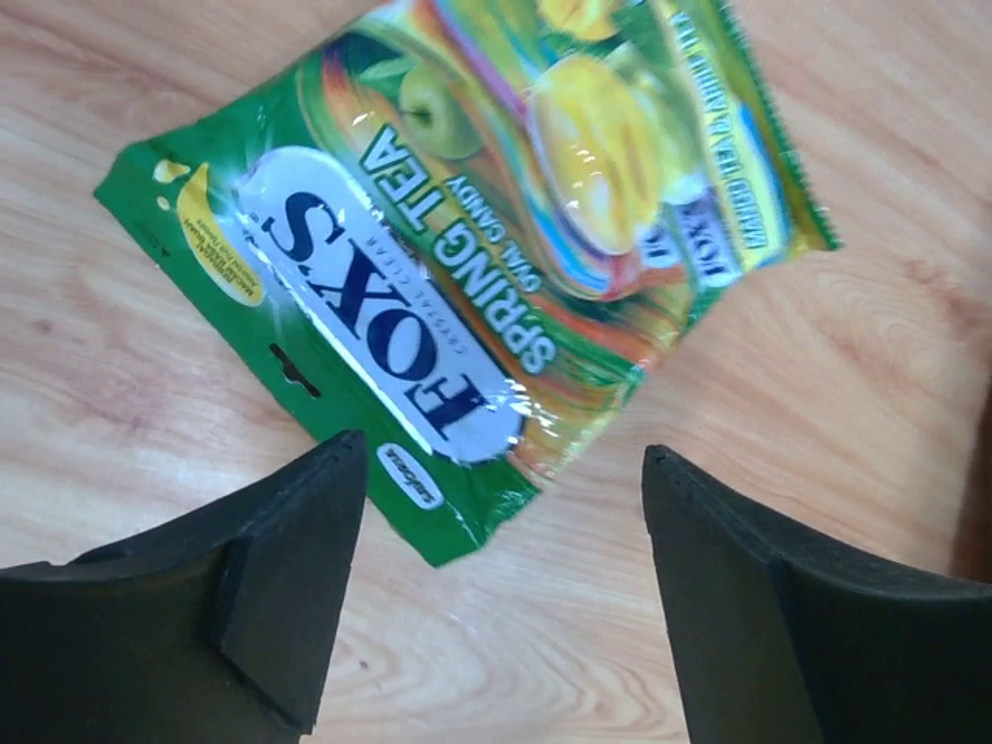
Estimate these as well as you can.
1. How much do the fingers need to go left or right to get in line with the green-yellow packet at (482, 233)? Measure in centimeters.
0.6 left
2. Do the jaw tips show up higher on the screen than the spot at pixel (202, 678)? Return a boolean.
True
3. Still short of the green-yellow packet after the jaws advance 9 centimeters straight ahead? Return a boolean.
False
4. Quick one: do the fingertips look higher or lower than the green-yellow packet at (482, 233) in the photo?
Lower
